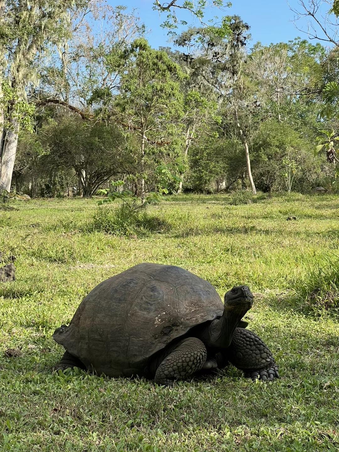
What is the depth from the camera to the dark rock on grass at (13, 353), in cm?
400.8
